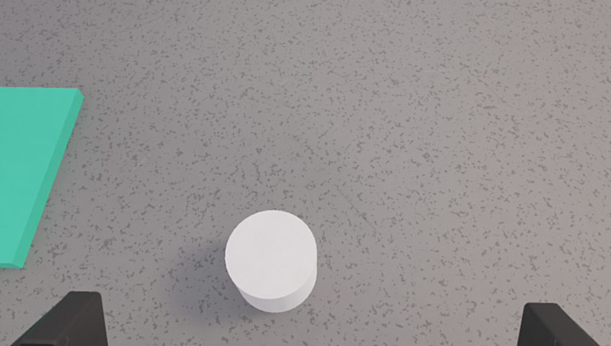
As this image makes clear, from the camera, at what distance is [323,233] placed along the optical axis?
168mm

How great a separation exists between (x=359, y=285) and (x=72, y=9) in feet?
0.68

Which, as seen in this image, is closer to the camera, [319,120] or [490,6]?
[319,120]

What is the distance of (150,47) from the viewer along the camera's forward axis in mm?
217

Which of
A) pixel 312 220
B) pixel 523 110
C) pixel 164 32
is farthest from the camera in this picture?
pixel 164 32

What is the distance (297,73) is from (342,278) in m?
0.10

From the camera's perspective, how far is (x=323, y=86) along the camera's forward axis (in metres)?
0.20

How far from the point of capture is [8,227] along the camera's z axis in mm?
165

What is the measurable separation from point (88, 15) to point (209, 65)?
0.254ft

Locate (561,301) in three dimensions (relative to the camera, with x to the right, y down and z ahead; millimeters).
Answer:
(91, 46, 153)

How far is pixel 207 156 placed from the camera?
18.6 centimetres

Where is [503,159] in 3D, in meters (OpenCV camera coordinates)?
(0.083, -0.006, 0.182)

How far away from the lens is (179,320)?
0.15 metres

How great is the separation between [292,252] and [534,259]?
92mm

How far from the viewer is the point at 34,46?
0.720 feet

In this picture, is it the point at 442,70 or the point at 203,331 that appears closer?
the point at 203,331

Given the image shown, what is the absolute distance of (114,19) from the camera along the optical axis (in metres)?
0.23
